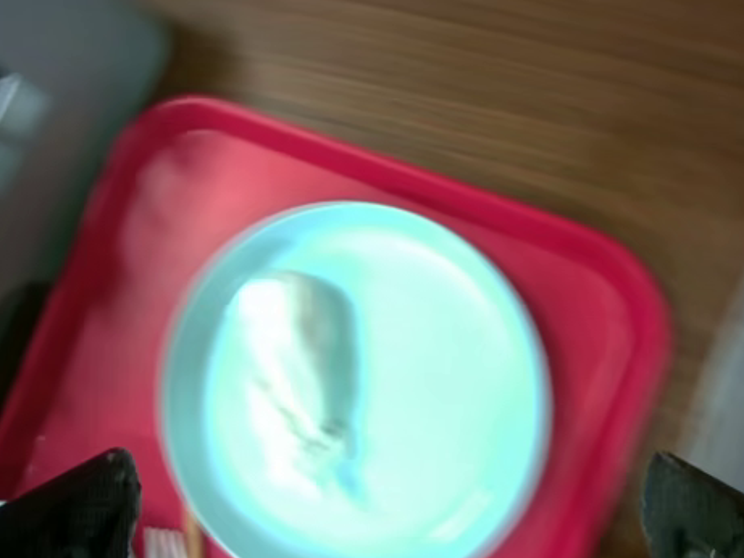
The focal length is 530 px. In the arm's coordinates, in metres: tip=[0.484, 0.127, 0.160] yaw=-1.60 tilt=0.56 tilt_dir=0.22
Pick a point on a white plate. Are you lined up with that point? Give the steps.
White plate: at (452, 384)
Spot straight below the gripper: (440, 395)
Offset right in the image ≈ 0.006 m
Offset up in the image ≈ 0.005 m
Image right, in the arm's axes = (cos(yaw), sin(yaw)) = (cos(-1.60), sin(-1.60)) = (-0.029, -1.000)
Image up, in the arm's axes = (-sin(yaw), cos(yaw)) = (1.000, -0.029)
Move = offset right * image right + offset up * image up = 0.006 * (-0.029, -1.000) + 0.005 * (1.000, -0.029) = (0.005, -0.006) m
Goal = tip + move = (0.484, 0.127) + (0.005, -0.006) = (0.489, 0.121) m
Distance to move = sqrt(0.005^2 + (-0.006)^2) = 0.008 m
Lined up (within 0.02 m)? 0.008 < 0.02, so yes
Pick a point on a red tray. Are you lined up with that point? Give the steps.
Red tray: at (212, 166)
Spot straight below the gripper: (440, 395)
Offset right in the image ≈ -0.128 m
Offset up in the image ≈ 0.121 m
Image right, in the arm's axes = (cos(yaw), sin(yaw)) = (cos(-1.60), sin(-1.60)) = (-0.029, -1.000)
Image up, in the arm's axes = (-sin(yaw), cos(yaw)) = (1.000, -0.029)
Move = offset right * image right + offset up * image up = -0.128 * (-0.029, -1.000) + 0.121 * (1.000, -0.029) = (0.125, 0.124) m
Goal = tip + move = (0.484, 0.127) + (0.125, 0.124) = (0.609, 0.251) m
Distance to move = sqrt(0.125^2 + 0.124^2) = 0.176 m
Lined up (within 0.02 m)? 0.176 >= 0.02, so no
